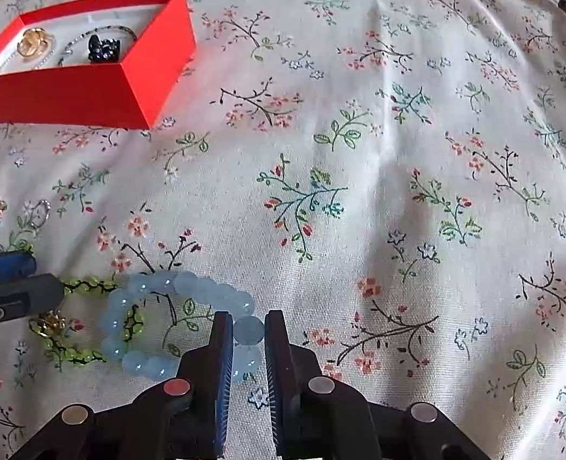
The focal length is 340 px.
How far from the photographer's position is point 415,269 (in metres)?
0.15

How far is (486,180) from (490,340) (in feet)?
0.32

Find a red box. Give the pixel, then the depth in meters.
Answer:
(80, 87), 0.161 meters

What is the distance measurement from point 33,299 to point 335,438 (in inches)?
5.28

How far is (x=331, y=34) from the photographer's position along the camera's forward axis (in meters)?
0.23

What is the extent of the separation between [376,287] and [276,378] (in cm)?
8.3

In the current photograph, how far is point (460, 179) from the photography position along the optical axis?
6.92 inches

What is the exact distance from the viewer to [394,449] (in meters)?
0.06

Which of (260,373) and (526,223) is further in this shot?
(526,223)

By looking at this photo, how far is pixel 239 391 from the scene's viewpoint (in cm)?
12.8

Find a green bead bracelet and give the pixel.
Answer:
(80, 321)

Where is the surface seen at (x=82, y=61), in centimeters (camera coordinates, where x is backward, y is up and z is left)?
(-18.1, 12.1, 13.7)

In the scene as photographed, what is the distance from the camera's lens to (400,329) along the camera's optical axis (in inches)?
5.47

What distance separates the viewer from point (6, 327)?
13.9 centimetres

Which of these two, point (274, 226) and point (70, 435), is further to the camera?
point (274, 226)

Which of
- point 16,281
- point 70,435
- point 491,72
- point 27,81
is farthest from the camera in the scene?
point 491,72

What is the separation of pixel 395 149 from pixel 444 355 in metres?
0.12

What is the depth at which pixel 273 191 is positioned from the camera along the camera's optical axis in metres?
0.17

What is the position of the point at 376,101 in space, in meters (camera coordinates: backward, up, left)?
(-0.199, 0.082, -0.061)

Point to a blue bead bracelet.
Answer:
(173, 298)
